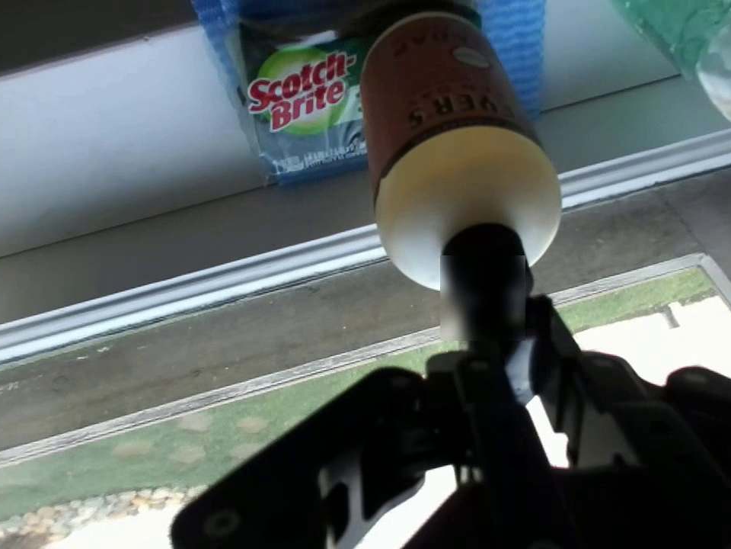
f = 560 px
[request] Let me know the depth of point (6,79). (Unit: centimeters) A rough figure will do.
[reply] Depth: 28 centimeters.
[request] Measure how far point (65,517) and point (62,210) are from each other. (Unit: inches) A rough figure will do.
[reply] My estimate is 9 inches.
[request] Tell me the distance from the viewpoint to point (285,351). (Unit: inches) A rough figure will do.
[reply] That's 16 inches.
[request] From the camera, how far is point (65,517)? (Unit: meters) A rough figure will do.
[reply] It's roughly 0.41 meters from the lens.
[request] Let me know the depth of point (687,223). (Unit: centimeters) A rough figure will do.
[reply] Depth: 41 centimeters.
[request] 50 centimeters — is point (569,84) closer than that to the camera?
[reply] yes
